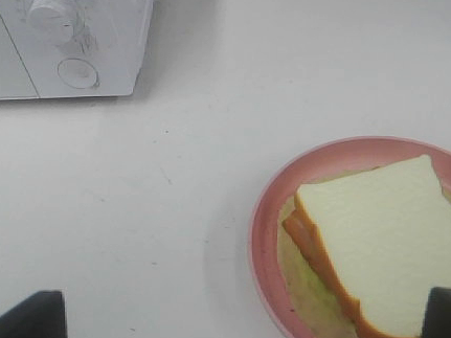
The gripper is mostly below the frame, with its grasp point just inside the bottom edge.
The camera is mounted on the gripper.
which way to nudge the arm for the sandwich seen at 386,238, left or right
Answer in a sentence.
In the photo, the sandwich seen at 386,238 is found to the right of the gripper.
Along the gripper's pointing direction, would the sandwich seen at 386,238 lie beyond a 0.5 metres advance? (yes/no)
No.
